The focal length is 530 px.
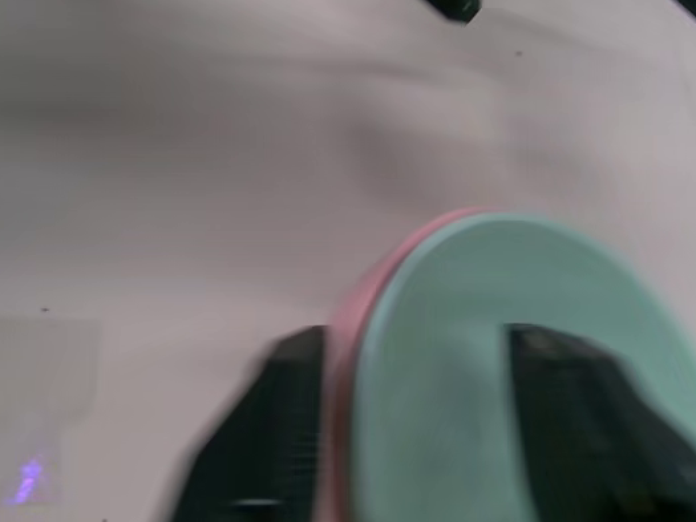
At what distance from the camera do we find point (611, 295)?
131 mm

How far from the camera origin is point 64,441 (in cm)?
15.3

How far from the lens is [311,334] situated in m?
0.084

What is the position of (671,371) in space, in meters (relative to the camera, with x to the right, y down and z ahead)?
(0.082, 0.028, 0.127)

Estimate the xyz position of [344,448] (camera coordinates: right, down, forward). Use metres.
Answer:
(-0.001, 0.031, 0.084)

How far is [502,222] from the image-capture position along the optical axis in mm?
117

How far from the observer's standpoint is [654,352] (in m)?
0.128

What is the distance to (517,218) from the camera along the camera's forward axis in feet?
0.392

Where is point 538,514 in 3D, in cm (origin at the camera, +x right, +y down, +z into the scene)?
(2.8, 3.8, 7.5)

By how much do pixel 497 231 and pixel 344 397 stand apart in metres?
0.053

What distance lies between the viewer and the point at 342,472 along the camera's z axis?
8.2cm

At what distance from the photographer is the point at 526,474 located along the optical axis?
0.080 m

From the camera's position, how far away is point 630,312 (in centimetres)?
13.2
